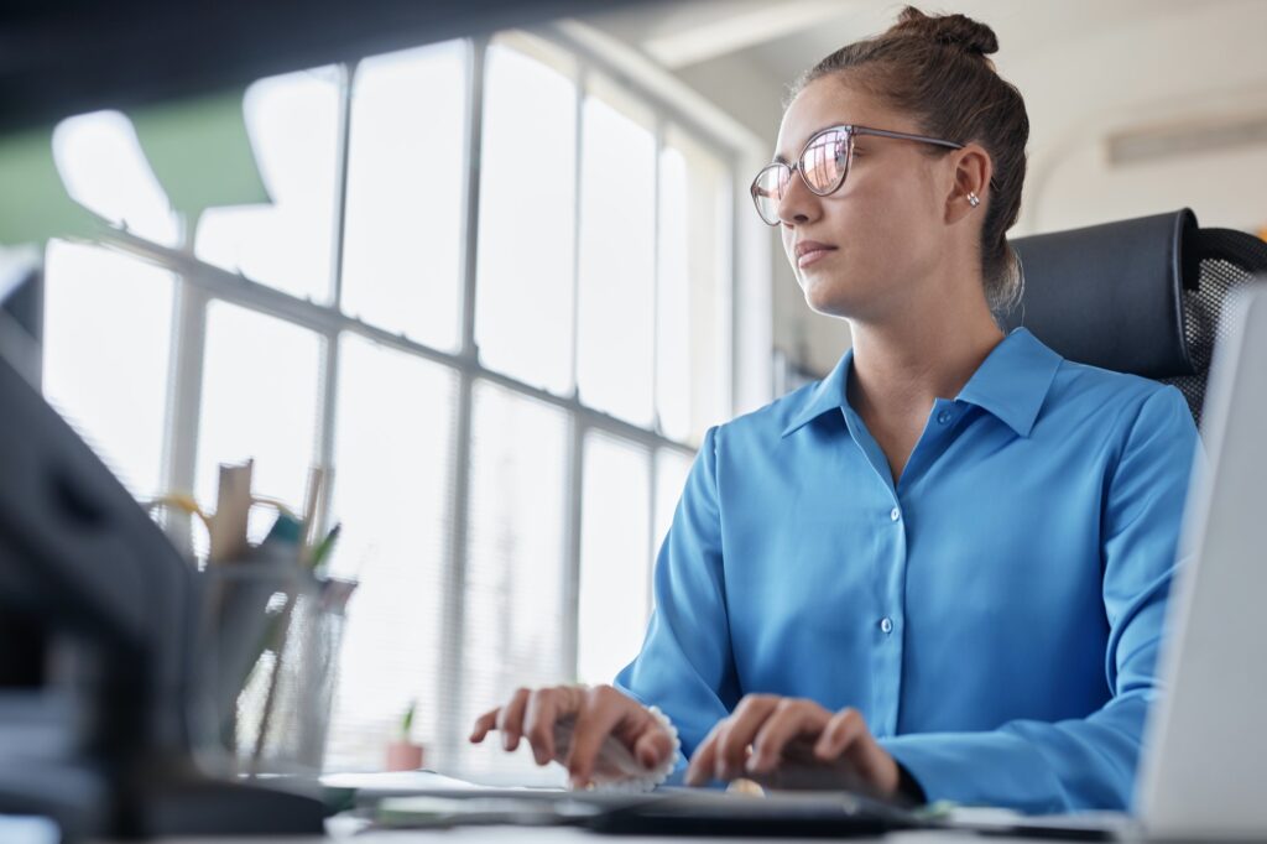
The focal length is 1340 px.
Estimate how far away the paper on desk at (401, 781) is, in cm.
84.9
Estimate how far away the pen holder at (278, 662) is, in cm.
64.9
